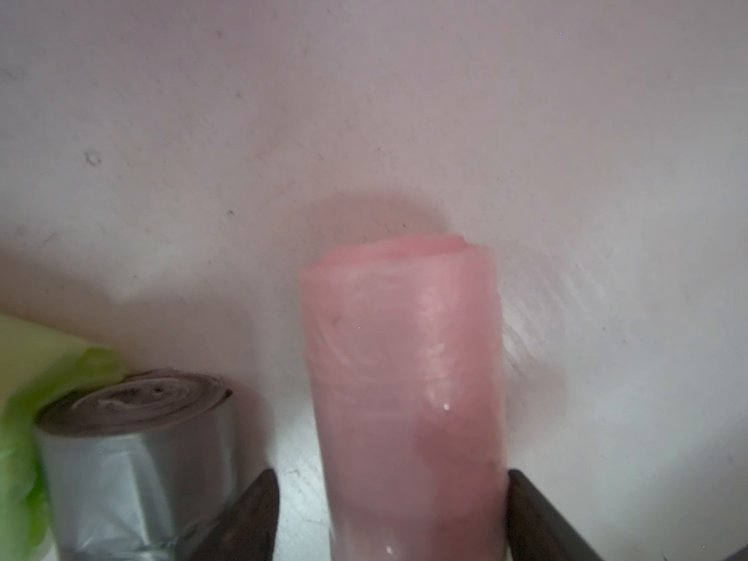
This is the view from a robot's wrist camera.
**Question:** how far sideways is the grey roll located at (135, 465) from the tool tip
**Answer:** Maybe 0.066 m to the left.

